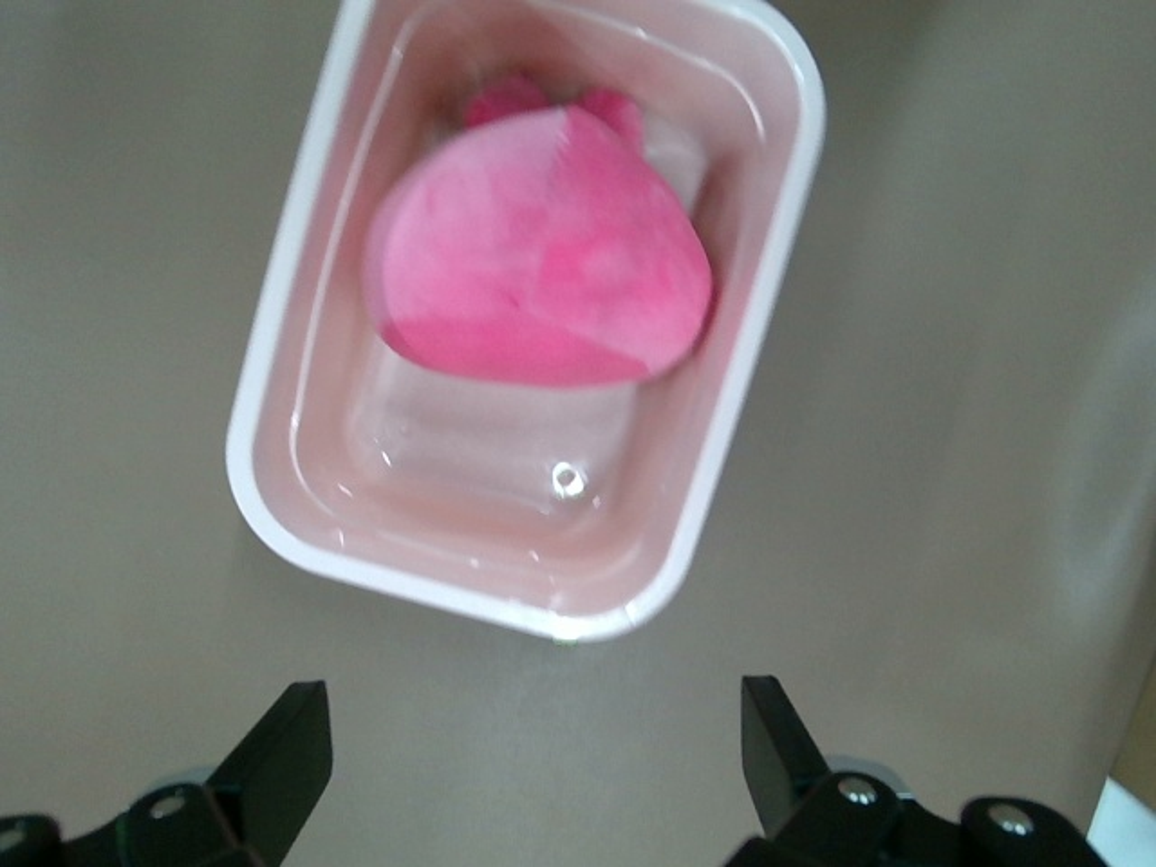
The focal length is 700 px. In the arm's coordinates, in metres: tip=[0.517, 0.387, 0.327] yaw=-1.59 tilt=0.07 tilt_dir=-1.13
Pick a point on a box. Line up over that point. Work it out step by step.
Box: pixel (531, 510)
Spot straight below the gripper: (532, 487)
Gap right in the image ≈ 0.000 m
Gap up in the image ≈ -0.015 m
Image right, in the arm's axes = (cos(yaw), sin(yaw)) = (cos(-1.59), sin(-1.59)) = (-0.019, -1.000)
Image up, in the arm's axes = (-sin(yaw), cos(yaw)) = (1.000, -0.019)
Move = gap right × image right + gap up × image up = 0.000 × (-0.019, -1.000) + (-0.015) × (1.000, -0.019) = (-0.015, 0.000) m
Target = tip + move = (0.517, 0.387) + (-0.015, 0.000) = (0.502, 0.387) m
Distance to move = √((-0.015)² + 0.000²) = 0.015 m
Lined up before moving (within 0.02 m)? 0.015 < 0.02, so yes
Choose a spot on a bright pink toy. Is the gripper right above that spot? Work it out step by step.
Bright pink toy: pixel (535, 257)
Spot straight below the gripper: (532, 487)
Gap right in the image ≈ 0.004 m
Gap up in the image ≈ 0.131 m
Image right, in the arm's axes = (cos(yaw), sin(yaw)) = (cos(-1.59), sin(-1.59)) = (-0.019, -1.000)
Image up, in the arm's axes = (-sin(yaw), cos(yaw)) = (1.000, -0.019)
Move = gap right × image right + gap up × image up = 0.004 × (-0.019, -1.000) + 0.131 × (1.000, -0.019) = (0.131, -0.006) m
Target = tip + move = (0.517, 0.387) + (0.131, -0.006) = (0.648, 0.381) m
Distance to move = √(0.131² + (-0.006)²) = 0.131 m
Lined up (within 0.02 m)? 0.131 ≥ 0.02, so no
